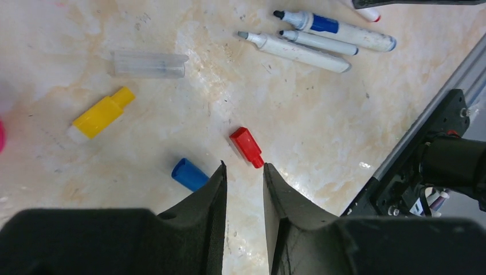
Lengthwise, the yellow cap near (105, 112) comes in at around 3.4 centimetres.
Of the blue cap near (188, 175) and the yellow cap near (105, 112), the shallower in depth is the yellow cap.
